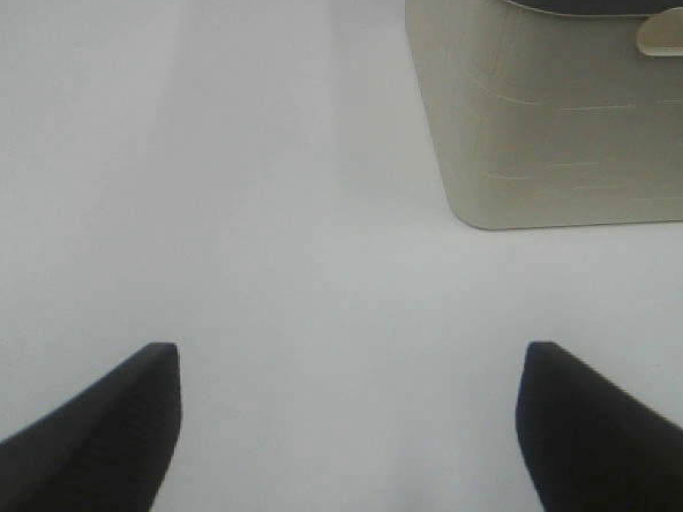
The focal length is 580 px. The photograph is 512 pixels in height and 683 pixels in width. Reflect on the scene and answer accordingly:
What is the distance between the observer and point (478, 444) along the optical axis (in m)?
0.351

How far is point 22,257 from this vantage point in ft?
1.377

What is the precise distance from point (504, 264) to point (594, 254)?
7.2cm

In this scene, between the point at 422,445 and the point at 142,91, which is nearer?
the point at 422,445

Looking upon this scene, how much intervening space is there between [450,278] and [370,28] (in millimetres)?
326

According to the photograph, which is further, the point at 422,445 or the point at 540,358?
the point at 422,445

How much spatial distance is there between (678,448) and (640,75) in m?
0.316

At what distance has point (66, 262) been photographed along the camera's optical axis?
41.9 centimetres

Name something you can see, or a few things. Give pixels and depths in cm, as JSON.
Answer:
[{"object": "bare white table", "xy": [270, 208], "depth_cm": 45.4}]

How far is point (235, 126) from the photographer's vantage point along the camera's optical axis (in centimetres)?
51.0

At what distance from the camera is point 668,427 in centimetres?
8.7

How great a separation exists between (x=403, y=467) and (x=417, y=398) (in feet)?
0.142

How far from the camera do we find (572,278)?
424 millimetres

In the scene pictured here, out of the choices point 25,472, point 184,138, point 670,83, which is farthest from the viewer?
point 184,138

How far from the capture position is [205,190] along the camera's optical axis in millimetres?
464

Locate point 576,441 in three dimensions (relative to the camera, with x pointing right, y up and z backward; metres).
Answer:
(0.039, -0.030, -0.097)

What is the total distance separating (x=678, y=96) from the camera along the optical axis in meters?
0.351

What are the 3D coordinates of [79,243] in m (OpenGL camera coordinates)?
(-0.192, 0.009, -0.429)
